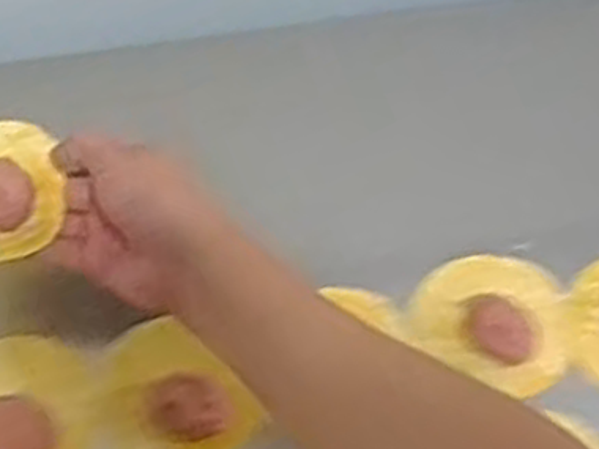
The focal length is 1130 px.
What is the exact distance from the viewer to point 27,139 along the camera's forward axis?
1.923 feet

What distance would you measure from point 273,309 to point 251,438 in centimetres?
11.0

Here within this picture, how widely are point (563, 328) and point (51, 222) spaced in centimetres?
26.4

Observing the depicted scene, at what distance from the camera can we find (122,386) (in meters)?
0.57

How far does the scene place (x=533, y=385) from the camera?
0.57 metres

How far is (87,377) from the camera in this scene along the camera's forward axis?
1.906ft

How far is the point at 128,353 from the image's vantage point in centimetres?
58.1

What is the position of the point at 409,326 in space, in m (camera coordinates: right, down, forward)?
(0.057, 0.054, 0.590)

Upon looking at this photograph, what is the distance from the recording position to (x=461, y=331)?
58.5 cm

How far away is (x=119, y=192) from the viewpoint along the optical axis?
522 millimetres

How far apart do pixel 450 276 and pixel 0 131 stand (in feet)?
0.80

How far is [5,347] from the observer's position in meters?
0.59

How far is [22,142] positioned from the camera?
0.58 metres

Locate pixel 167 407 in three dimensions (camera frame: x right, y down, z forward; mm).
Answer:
(-65, 91, 564)

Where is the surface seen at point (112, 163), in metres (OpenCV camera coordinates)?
(-0.085, -0.028, 0.529)
